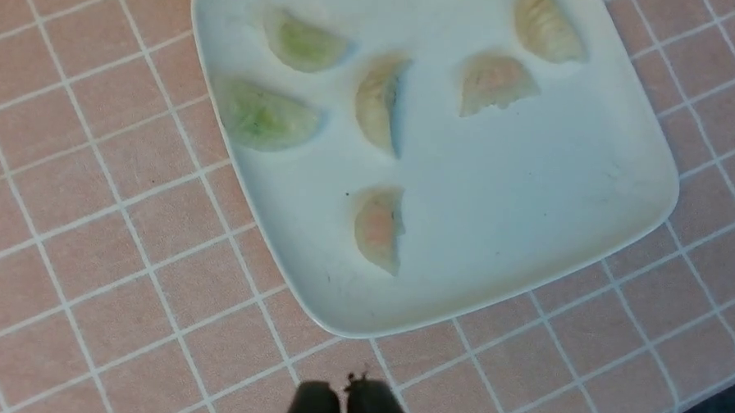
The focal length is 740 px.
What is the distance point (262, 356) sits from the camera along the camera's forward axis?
1.308 ft

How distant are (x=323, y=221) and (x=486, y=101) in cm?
12.1

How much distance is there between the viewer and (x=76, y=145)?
0.410m

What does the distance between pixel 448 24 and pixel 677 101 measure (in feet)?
0.492

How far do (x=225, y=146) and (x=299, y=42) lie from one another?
72mm

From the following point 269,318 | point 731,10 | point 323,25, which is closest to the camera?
point 269,318

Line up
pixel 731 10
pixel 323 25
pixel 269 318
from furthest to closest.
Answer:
1. pixel 731 10
2. pixel 323 25
3. pixel 269 318

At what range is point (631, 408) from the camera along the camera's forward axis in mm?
425

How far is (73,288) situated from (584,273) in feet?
0.948

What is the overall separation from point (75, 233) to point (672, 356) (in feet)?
1.133

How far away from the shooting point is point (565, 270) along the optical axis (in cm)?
41.6

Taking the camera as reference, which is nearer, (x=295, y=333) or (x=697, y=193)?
(x=295, y=333)

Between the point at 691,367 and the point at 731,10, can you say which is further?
the point at 731,10

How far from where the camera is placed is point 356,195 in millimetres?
423

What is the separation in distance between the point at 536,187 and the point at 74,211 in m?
0.264

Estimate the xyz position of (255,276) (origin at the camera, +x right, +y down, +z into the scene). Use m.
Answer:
(-0.062, 0.039, 0.408)

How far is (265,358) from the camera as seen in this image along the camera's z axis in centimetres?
39.9

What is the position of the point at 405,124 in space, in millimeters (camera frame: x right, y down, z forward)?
(22, -48, 438)

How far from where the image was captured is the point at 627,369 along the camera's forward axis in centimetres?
42.9

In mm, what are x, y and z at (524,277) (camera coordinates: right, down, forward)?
(89, 40, 423)

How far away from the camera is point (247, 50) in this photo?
1.403 feet

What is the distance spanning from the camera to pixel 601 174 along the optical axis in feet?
1.468
